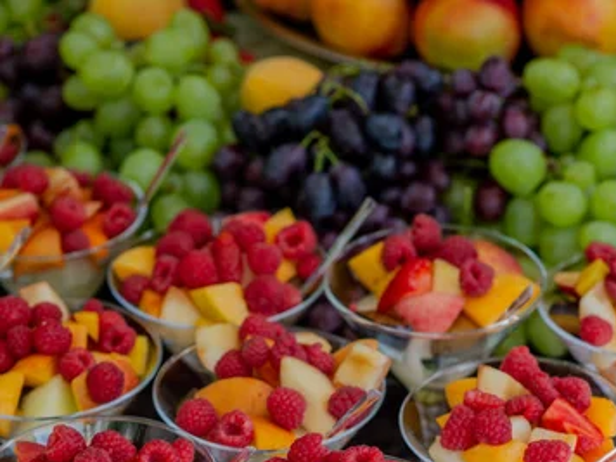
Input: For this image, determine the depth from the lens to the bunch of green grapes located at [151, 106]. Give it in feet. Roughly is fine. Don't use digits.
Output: four feet
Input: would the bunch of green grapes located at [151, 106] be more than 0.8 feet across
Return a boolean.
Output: false
